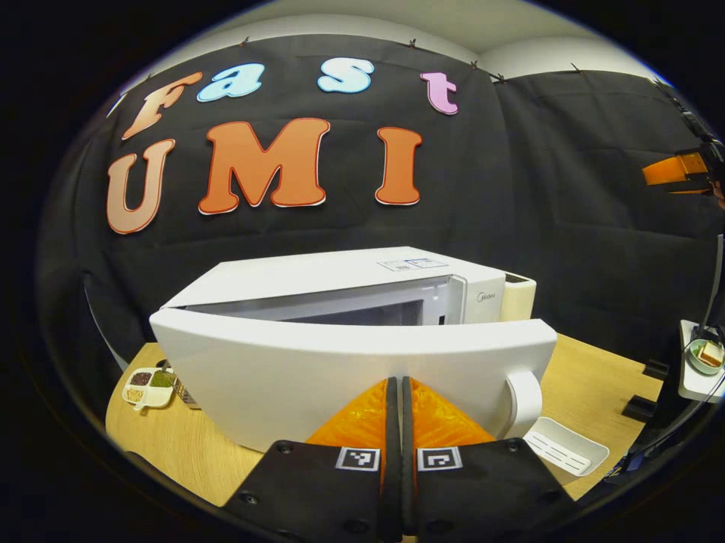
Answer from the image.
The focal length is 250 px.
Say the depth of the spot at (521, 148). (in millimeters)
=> 799 millimeters
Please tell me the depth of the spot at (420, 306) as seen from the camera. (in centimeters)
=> 29.0 centimeters
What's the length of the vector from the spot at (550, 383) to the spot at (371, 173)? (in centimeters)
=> 77.1 centimeters
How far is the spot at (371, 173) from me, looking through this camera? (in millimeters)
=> 683 millimeters
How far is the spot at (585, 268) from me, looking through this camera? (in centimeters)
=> 64.9 centimeters
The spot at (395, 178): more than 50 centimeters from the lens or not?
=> yes
